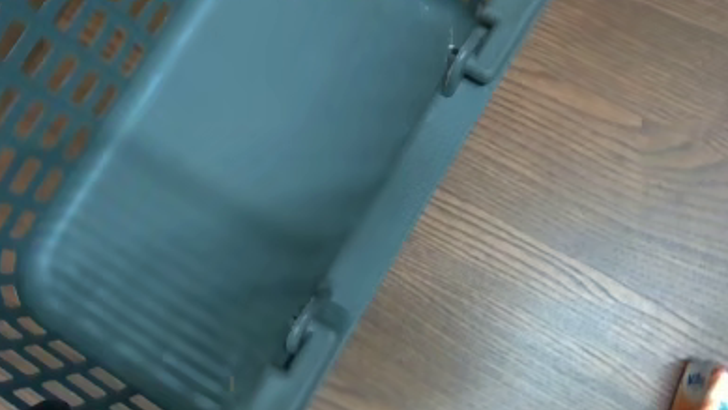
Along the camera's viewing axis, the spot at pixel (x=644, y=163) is 17.6 in out.
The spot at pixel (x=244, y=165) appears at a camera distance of 18.3 in.
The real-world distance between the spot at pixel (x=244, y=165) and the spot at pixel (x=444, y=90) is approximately 11.5 in.
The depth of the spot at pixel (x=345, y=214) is 17.7 in.
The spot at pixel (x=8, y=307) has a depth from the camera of 17.1 in.
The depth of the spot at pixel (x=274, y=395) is 7.0 in.
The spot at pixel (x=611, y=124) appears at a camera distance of 18.0 in.
